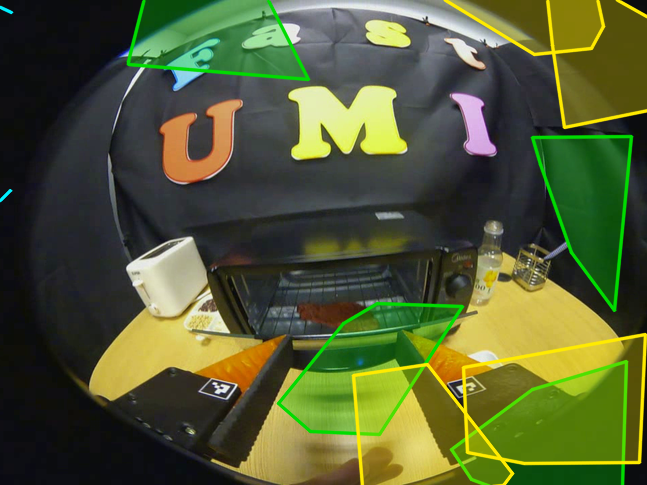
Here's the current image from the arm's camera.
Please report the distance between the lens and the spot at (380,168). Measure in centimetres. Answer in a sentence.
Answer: I'd estimate 56.0 cm.
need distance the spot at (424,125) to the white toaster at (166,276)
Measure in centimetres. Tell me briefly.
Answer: Around 81.4 cm.
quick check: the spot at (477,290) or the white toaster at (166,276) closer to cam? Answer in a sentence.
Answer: The spot at (477,290) sits closer.
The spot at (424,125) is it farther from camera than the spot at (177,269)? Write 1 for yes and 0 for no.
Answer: 1
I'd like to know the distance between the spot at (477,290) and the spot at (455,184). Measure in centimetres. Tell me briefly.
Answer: About 41.3 cm.
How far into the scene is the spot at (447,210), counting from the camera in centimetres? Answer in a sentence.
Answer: It's 59.0 cm away.
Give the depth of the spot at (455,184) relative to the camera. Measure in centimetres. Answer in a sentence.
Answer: I'd say 56.0 cm.
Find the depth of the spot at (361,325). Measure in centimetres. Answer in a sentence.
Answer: I'd say 27.5 cm.
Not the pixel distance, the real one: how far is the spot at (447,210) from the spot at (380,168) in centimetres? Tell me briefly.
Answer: Just about 26.1 cm.
